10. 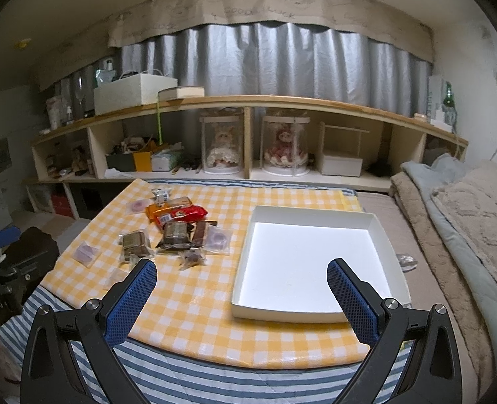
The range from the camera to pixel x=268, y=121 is 68.6cm.
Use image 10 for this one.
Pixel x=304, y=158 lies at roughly 73.0cm from the camera.
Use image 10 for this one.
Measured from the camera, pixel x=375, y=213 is 55.6cm away.
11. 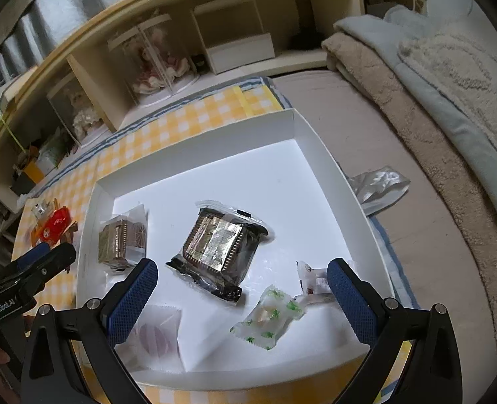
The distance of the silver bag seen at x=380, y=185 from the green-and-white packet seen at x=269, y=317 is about 19.6cm.
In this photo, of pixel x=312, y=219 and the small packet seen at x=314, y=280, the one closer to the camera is the small packet seen at x=314, y=280.
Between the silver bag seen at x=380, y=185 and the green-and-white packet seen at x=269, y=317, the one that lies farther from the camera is the silver bag.
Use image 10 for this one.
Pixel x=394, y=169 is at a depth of 75.3cm.
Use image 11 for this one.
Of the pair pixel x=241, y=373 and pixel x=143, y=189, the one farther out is pixel x=143, y=189.
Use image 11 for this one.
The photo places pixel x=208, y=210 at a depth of 20.3cm.
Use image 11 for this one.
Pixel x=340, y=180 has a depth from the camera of 17.7cm.
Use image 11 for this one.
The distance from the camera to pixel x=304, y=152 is 24.6cm.
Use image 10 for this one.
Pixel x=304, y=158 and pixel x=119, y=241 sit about 65.6cm from each other.
